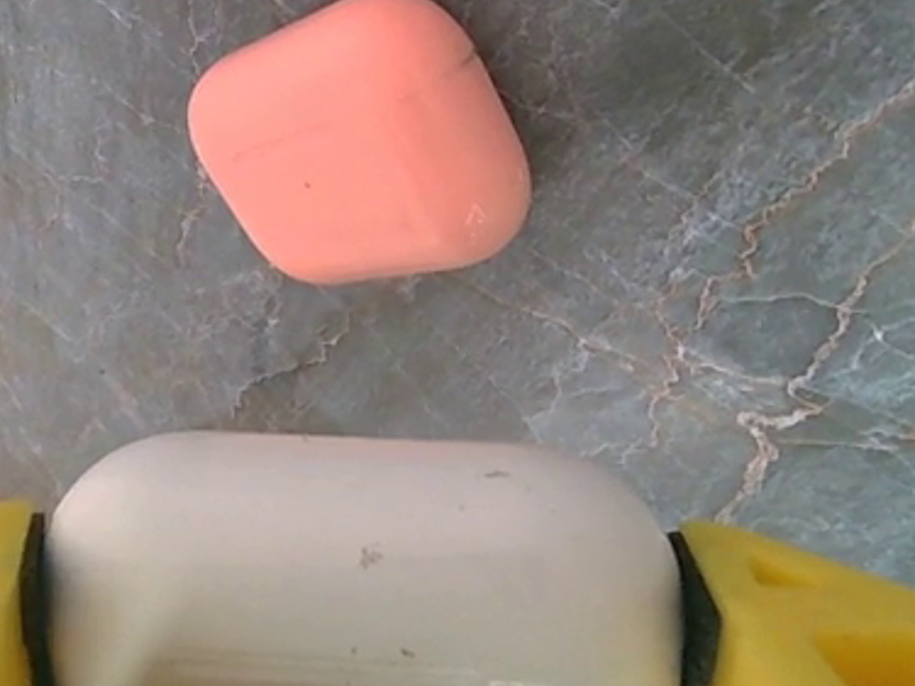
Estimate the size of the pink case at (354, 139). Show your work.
Physical size ~ 4.3 cm
Opposite edges: (297, 23), (421, 272)
Size in pixels = sqrt((421 - 297)**2 + (272 - 23)**2) = 278 px
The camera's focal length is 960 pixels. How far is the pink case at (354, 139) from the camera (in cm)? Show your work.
Distance = focal length * physical size / size in pixels = 960 * 4.3 / 278 = 14.8 cm
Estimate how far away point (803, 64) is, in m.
0.115
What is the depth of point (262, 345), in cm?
23.1
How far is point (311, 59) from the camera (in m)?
0.138
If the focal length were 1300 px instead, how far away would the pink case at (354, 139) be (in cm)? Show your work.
Distance = focal length * physical size / size in pixels = 1300 * 4.3 / 278 = 20.1 cm
